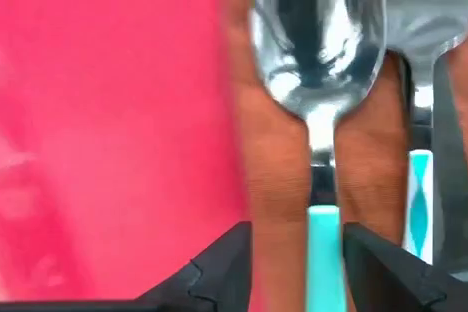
Hauling the fork at (434, 24) over to the teal-handled spoon at (320, 60), which side of the fork at (434, 24) is the trailing side, left or right?

right

If a finger tracing straight across the picture must touch the dark knife at (455, 200) before the teal-handled spoon at (320, 60), does it start from the right or left?

right

Would a gripper entering from the left border of the photo reach the dark knife at (455, 200) sooner than one entering from the right border?

no

